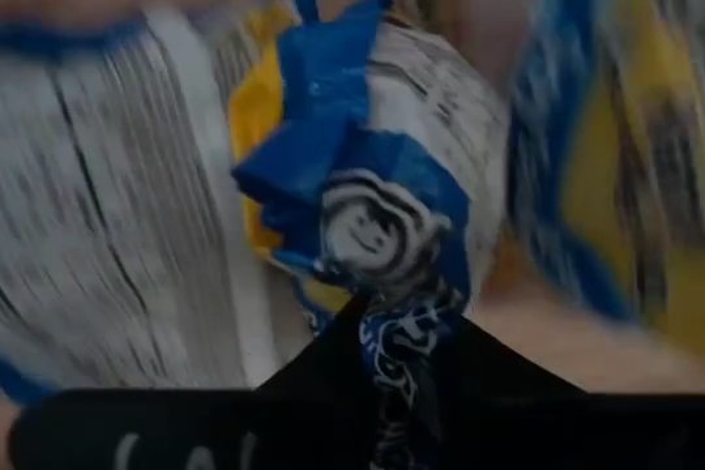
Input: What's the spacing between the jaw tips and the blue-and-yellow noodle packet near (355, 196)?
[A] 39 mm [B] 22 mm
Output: [A] 39 mm
